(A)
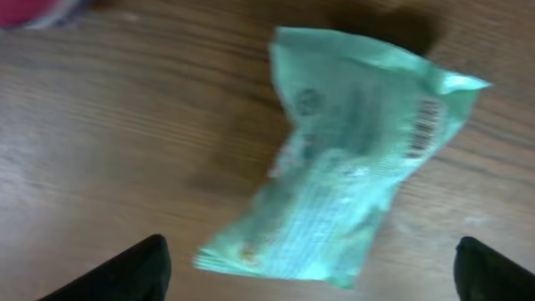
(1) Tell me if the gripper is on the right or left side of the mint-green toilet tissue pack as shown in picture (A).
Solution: left
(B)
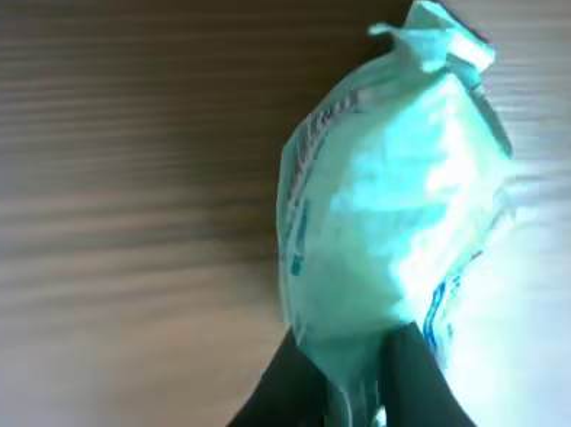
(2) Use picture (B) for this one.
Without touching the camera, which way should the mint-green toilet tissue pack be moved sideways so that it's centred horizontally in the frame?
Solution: left
